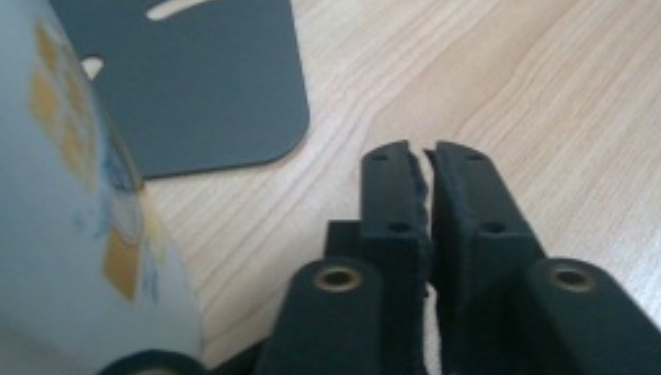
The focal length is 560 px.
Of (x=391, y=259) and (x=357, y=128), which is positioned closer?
(x=391, y=259)

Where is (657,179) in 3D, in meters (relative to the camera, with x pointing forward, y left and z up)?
(0.157, -0.095, 0.002)

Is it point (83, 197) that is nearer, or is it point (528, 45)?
point (83, 197)

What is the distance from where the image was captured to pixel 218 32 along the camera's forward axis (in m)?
0.179

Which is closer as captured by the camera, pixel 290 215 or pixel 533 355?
pixel 533 355

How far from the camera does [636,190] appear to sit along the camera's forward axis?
15.5cm

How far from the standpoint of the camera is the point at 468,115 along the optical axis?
16.7 centimetres

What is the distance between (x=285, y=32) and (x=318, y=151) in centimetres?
4.6

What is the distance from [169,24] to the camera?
0.592 ft

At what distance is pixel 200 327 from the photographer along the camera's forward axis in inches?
4.88

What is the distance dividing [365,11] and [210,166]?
7.7 cm

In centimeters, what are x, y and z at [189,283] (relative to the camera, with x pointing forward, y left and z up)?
(13.4, 3.3, -2.2)

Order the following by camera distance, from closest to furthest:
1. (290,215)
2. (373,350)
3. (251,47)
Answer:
(373,350) < (290,215) < (251,47)

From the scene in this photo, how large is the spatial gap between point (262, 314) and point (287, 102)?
63 millimetres

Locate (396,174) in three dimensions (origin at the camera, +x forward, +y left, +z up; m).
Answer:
(0.095, -0.011, 0.002)

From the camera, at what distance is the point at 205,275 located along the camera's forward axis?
141 millimetres

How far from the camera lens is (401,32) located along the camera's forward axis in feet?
0.601

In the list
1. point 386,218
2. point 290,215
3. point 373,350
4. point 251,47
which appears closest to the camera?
point 373,350

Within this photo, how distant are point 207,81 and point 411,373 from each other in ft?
0.381

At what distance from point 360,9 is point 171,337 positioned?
0.438ft

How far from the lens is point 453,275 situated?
0.267 ft

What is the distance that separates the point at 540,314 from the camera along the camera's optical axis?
65 mm

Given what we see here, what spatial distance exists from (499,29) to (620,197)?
2.72 inches
